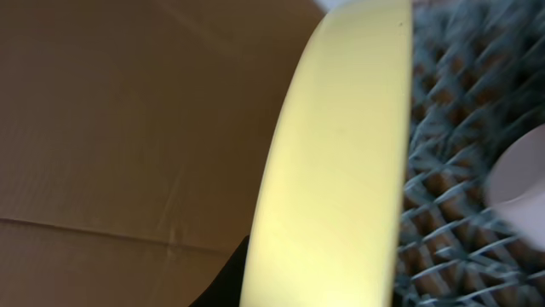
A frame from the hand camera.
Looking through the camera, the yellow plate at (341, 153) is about 0.07 m away.
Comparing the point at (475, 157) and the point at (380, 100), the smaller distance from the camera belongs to the point at (380, 100).
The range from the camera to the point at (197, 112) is 0.52 m.
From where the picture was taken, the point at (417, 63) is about 0.45 m away.
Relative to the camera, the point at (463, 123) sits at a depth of 0.38 m.
